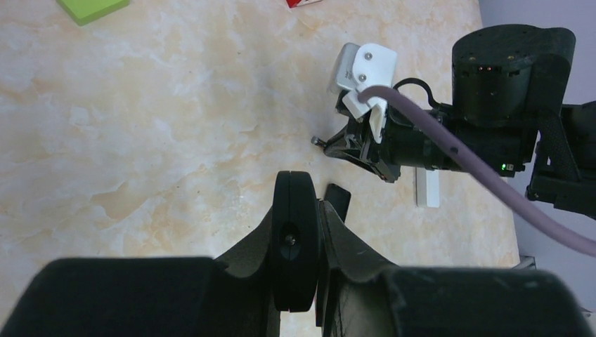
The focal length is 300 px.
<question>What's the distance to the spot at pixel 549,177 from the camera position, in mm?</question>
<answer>Roughly 219 mm</answer>
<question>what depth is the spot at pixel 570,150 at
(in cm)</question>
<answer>Roughly 21.3 cm</answer>
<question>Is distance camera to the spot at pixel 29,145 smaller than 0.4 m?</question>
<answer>Yes</answer>
